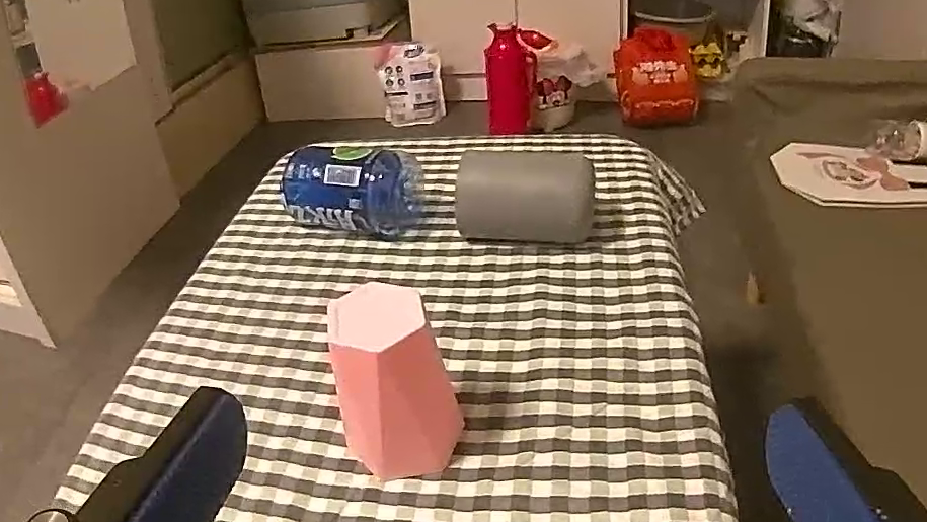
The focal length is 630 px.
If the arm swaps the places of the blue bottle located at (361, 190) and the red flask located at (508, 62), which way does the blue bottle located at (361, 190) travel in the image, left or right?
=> Right.
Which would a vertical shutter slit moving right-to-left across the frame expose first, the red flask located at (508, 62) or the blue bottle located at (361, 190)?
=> The red flask.
